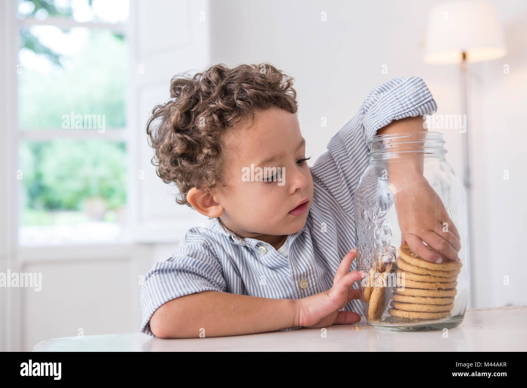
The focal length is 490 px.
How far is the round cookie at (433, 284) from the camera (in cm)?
52.1
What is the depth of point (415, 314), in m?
0.54
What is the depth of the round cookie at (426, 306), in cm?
53.5
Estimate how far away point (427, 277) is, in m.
0.52
